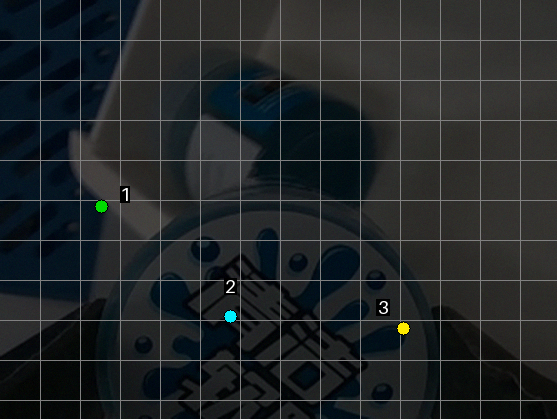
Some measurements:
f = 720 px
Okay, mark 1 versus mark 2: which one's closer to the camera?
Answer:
Mark 2.
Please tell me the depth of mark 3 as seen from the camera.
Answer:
12.7 cm.
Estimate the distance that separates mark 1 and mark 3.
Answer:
44.7 cm.
